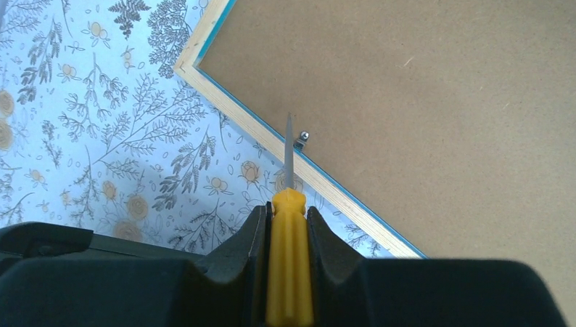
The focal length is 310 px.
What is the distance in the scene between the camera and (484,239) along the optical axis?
0.239m

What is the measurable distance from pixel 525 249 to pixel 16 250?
1.082 ft

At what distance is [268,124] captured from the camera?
0.891 feet

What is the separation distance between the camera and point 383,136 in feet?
0.807

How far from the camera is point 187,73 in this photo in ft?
0.890

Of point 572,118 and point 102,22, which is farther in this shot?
point 102,22

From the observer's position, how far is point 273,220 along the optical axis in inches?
4.83

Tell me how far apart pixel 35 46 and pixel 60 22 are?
1.76 inches

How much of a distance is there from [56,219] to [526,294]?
0.466 metres

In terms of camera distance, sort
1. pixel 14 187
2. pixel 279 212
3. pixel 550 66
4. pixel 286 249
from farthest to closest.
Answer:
pixel 14 187 > pixel 550 66 > pixel 279 212 > pixel 286 249

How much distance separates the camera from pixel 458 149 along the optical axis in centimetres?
23.2

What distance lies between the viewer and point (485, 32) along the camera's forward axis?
0.213m

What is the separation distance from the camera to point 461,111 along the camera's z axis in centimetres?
22.6

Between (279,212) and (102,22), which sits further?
(102,22)

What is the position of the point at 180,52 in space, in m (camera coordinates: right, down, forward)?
(-0.092, -0.095, 0.270)

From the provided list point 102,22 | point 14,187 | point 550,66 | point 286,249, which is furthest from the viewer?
point 14,187

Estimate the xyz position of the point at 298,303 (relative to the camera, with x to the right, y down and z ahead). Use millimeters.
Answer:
(3, 39, 86)

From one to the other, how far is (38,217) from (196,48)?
1.016 ft

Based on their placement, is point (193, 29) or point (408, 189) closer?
point (408, 189)

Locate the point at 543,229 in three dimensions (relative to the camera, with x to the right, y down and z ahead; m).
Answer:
(0.192, 0.050, 0.226)

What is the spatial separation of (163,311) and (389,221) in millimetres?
250

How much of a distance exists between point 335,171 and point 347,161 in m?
0.013

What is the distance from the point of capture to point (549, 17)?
20.2cm
